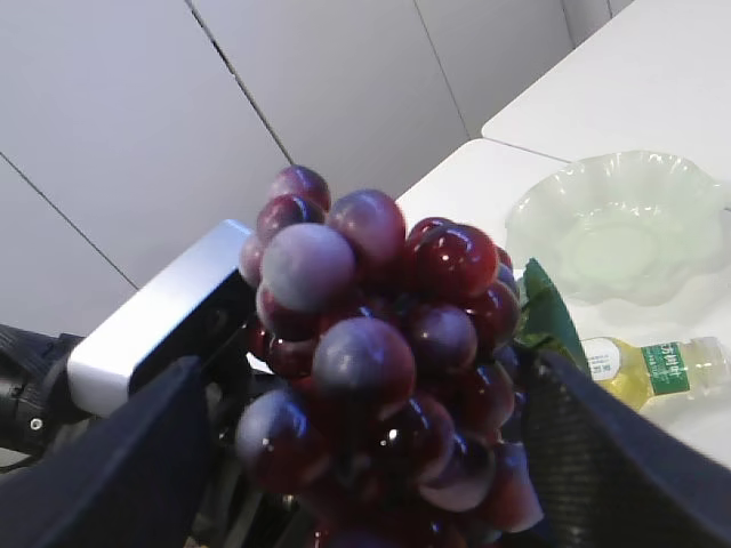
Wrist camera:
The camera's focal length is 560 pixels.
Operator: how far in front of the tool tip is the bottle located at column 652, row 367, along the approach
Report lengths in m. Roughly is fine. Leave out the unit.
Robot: 0.28
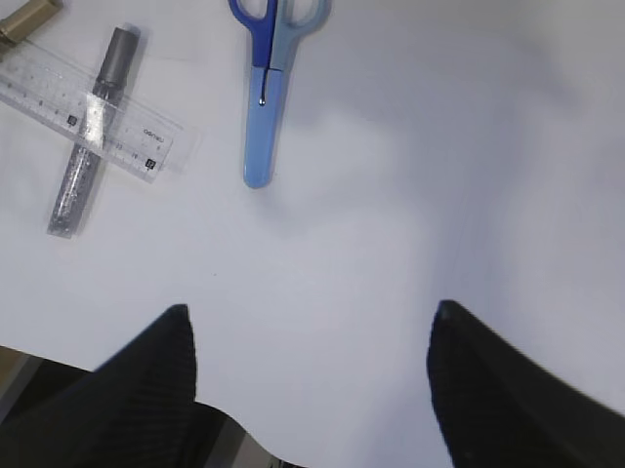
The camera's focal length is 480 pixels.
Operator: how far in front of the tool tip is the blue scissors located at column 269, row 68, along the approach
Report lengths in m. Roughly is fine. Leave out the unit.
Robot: 0.18
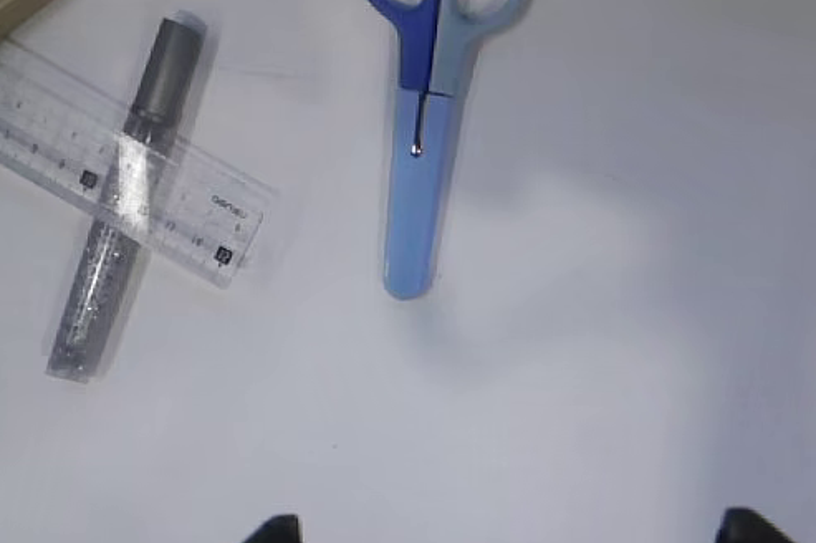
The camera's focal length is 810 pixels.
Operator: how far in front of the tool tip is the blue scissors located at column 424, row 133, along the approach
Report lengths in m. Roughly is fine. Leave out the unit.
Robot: 0.18
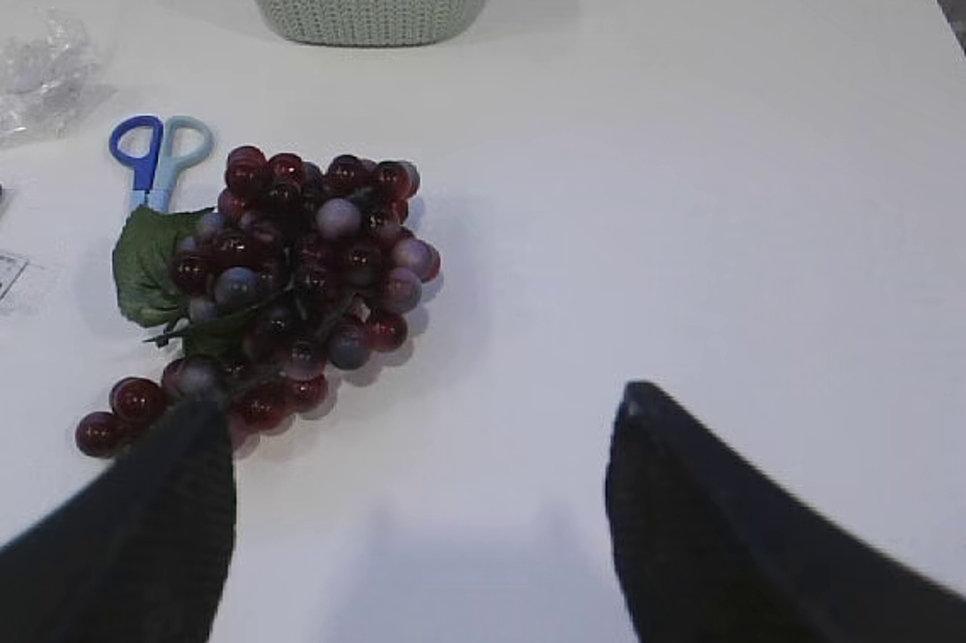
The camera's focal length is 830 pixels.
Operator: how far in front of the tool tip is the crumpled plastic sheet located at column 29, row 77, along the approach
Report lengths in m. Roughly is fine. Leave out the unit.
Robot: 0.39
